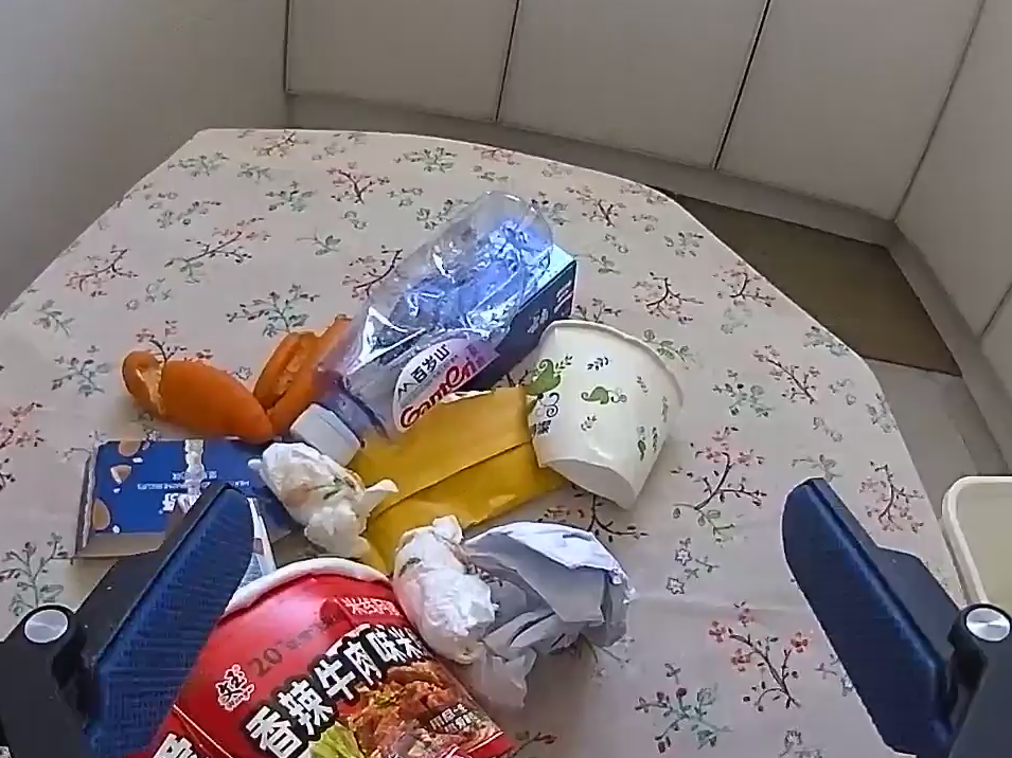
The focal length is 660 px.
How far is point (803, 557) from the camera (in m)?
0.098
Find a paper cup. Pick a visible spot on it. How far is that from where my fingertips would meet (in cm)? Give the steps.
Where the fingertips would meet: at (519, 479), depth ≈ 13.1 cm
Paper cup: at (601, 393), depth ≈ 31.6 cm
Ahead = object depth - fingertip depth = 31.6 - 13.1 = 18.5 cm
Right of the fingertips ≈ 3.9 cm
Down from the fingertips ≈ 0.6 cm
Distance = √(ahead² + right² + down²) = √(18.5² + 3.9² + 0.6²) = 18.9 cm
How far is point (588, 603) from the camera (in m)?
0.208
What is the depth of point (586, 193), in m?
0.560
